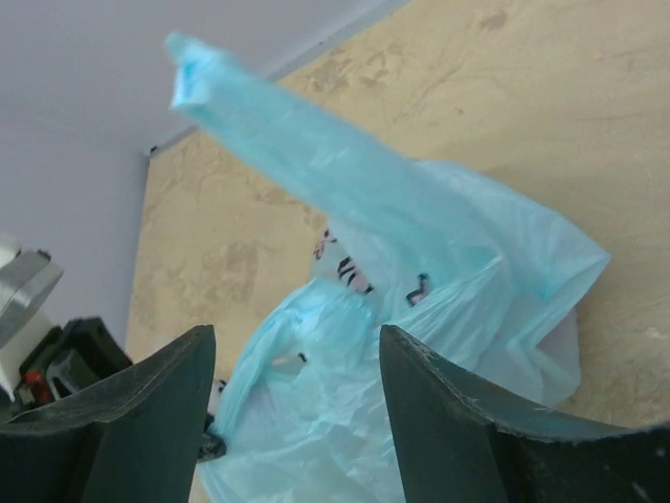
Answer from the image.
- Is the gap between the camera and pixel (647, 287) smaller than 60 cm? Reply YES or NO.
- YES
- Depth estimate for pixel (458, 371), please. No need to be exact. Tell me briefly.
- About 10 cm.
- Pixel (494, 413) — depth? No need to be exact. Tell me briefly.
- Approximately 8 cm.
